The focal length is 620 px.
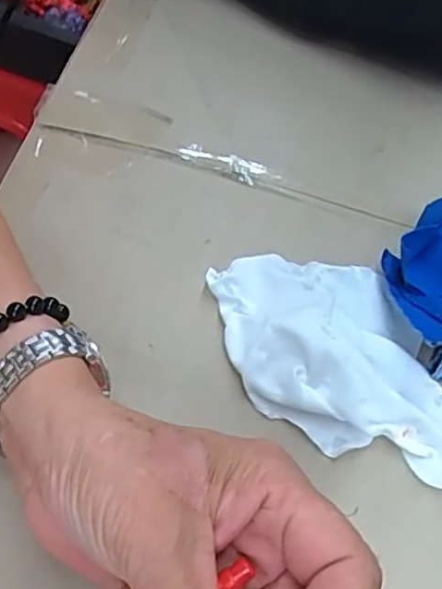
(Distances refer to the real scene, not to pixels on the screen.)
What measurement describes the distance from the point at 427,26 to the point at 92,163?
20.9 centimetres

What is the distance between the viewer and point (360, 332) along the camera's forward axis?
30.8cm

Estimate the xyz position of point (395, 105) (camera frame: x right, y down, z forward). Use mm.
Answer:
(104, -114, 408)

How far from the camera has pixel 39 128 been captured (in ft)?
1.187

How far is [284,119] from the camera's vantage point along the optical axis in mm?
381

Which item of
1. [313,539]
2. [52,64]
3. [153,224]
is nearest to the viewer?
[313,539]

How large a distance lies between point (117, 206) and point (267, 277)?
0.300 feet

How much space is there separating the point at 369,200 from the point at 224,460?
0.688 ft

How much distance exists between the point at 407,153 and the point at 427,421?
17.2 cm

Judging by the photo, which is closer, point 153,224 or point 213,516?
point 213,516

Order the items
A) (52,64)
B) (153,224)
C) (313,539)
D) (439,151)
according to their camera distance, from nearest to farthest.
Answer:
(313,539) → (153,224) → (439,151) → (52,64)

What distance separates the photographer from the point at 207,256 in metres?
0.329

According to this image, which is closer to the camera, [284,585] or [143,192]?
[284,585]

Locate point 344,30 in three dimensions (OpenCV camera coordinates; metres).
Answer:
(0.073, -0.162, 0.408)

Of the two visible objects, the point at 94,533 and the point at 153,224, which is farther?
the point at 153,224

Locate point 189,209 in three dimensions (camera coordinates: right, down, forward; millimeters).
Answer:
(-19, -45, 341)

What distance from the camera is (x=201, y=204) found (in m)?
0.343

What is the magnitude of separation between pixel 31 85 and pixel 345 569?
0.662 metres

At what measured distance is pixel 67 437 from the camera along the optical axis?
0.197 meters

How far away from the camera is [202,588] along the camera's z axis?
0.573ft

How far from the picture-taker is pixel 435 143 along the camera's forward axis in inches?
15.63

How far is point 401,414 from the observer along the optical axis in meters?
0.286

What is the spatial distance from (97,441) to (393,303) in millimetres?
189
